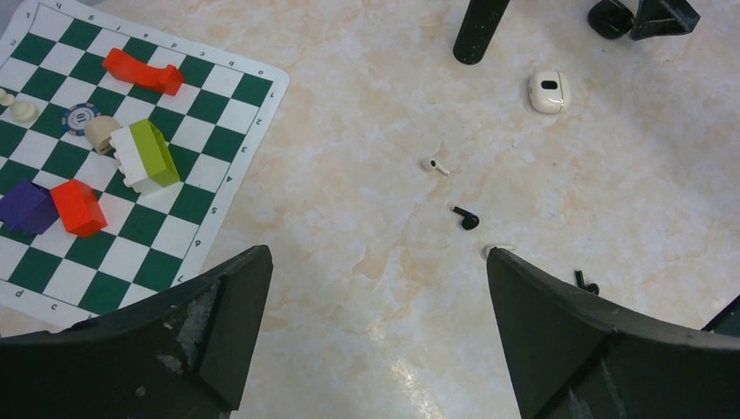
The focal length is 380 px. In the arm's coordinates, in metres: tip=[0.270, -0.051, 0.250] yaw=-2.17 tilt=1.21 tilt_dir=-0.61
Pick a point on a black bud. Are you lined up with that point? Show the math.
Black bud: pixel (467, 217)
Where the gripper would land, going straight down: (373, 309)
Error right in the image ≈ 0.098 m
Error up in the image ≈ 0.092 m
Image right, in the arm's axes = (cos(yaw), sin(yaw)) = (cos(-2.17), sin(-2.17)) = (-0.564, -0.826)
Image up, in the arm's axes = (-sin(yaw), cos(yaw)) = (0.826, -0.564)
Move = error right × image right + error up × image up = 0.098 × (-0.564, -0.826) + 0.092 × (0.826, -0.564) = (0.021, -0.133) m
Target = tip + move = (0.270, -0.051) + (0.021, -0.133) = (0.291, -0.184) m
Distance to move = √(0.021² + (-0.133)²) = 0.135 m
Lined up (within 0.02 m)? 0.135 ≥ 0.02, so no
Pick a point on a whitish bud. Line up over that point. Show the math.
Whitish bud: pixel (434, 165)
Where the gripper would land, going straight down: (373, 309)
Error right in the image ≈ 0.067 m
Error up in the image ≈ 0.152 m
Image right, in the arm's axes = (cos(yaw), sin(yaw)) = (cos(-2.17), sin(-2.17)) = (-0.564, -0.826)
Image up, in the arm's axes = (-sin(yaw), cos(yaw)) = (0.826, -0.564)
Move = error right × image right + error up × image up = 0.067 × (-0.564, -0.826) + 0.152 × (0.826, -0.564) = (0.088, -0.141) m
Target = tip + move = (0.270, -0.051) + (0.088, -0.141) = (0.358, -0.192) m
Distance to move = √(0.088² + (-0.141)²) = 0.166 m
Already lined up (within 0.02 m)? 0.166 ≥ 0.02, so no
